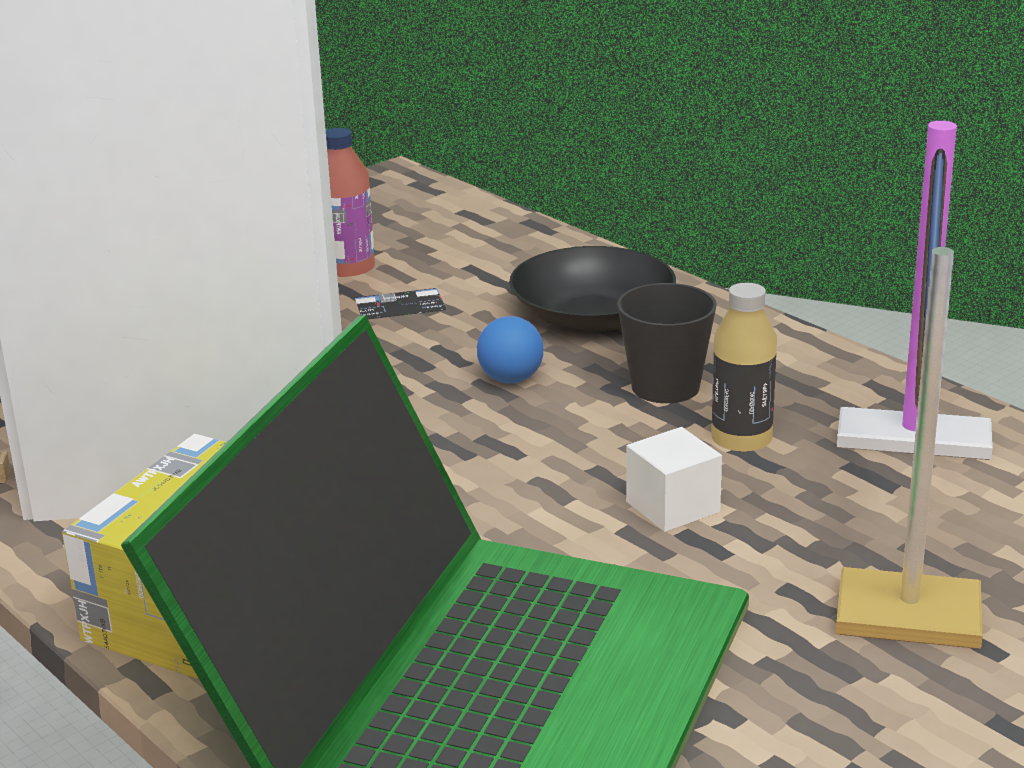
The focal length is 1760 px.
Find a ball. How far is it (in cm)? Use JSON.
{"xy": [510, 349], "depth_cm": 159.5}
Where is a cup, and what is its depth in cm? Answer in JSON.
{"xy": [666, 348], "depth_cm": 155.5}
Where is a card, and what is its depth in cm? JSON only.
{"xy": [400, 303], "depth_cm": 179.3}
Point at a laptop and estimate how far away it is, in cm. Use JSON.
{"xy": [408, 602], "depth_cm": 127.9}
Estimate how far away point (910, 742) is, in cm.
116.9
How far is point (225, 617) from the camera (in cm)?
111.0
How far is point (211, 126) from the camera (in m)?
1.30
